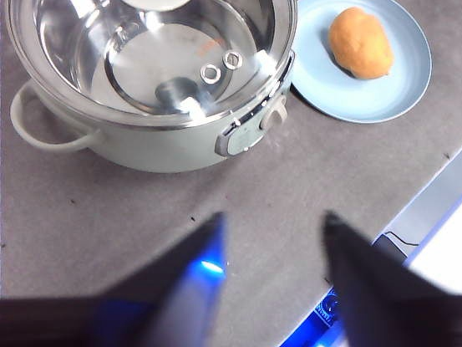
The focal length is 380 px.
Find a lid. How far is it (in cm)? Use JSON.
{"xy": [171, 37], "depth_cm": 41.4}
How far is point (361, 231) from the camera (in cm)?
43.1
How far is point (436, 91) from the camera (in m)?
0.509
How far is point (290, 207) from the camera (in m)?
0.430
